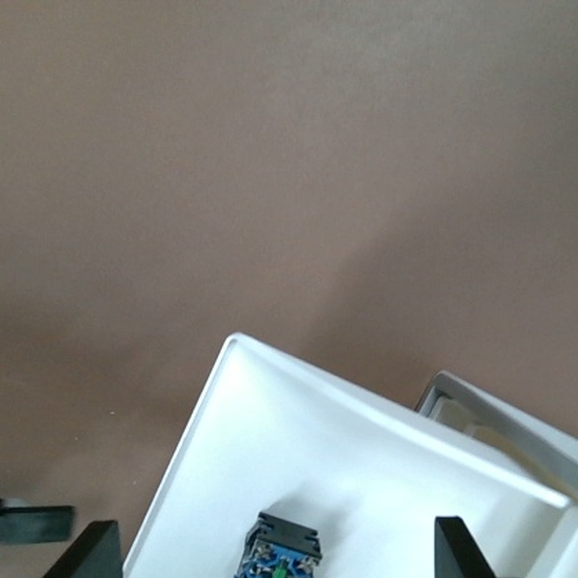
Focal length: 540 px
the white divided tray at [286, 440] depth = 10.3 inches
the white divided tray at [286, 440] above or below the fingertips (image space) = above
